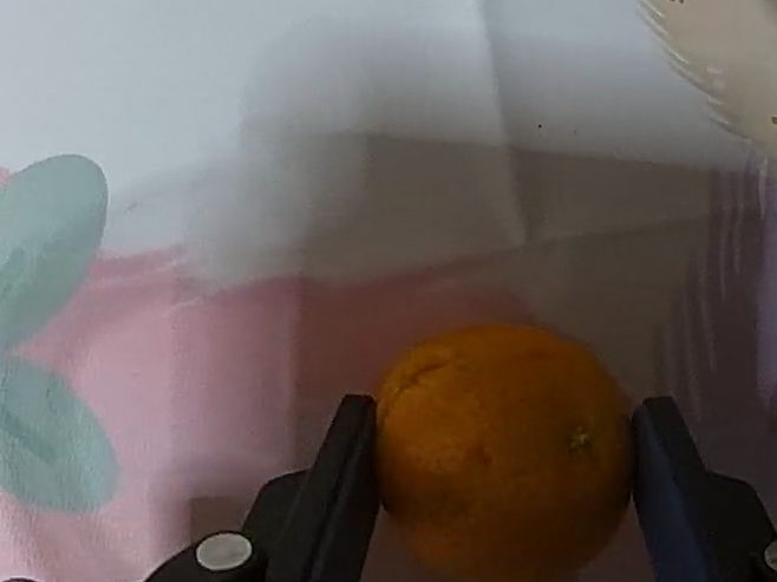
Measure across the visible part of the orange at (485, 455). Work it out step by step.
Actual size ≈ 3.8 cm
Edge pixels: (377, 455), (631, 455)
Size in pixels = 631 - 377 = 254 px
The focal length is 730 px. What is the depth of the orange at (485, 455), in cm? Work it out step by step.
Distance = focal length · actual size / size in pixels = 730 · 3.8 / 254 = 10.9 cm
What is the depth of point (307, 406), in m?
0.125
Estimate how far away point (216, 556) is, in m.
0.073
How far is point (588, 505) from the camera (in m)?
0.103
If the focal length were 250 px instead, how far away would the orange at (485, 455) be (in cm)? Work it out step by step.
Distance = focal length · actual size / size in pixels = 250 · 3.8 / 254 = 3.7 cm
